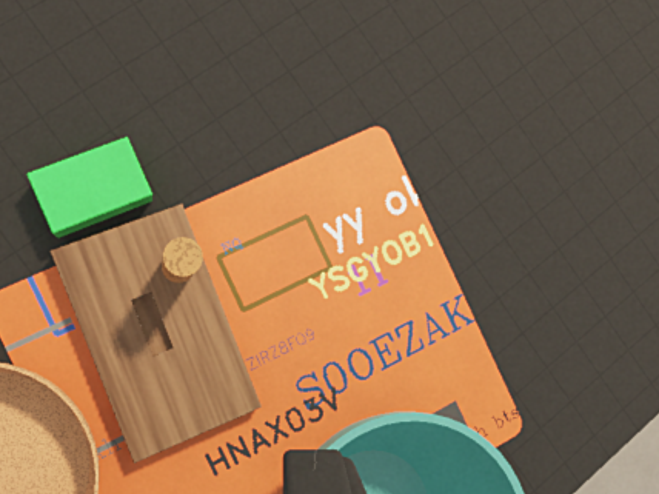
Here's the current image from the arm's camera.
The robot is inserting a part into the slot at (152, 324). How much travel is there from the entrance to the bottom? ~0.6 cm.
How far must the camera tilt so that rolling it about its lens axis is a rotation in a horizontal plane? ~18 deg.
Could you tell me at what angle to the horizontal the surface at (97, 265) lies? ~0 deg.
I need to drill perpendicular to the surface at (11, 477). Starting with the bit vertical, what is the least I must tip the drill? ~0 deg.
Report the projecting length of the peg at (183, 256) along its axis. ~6.1 cm.
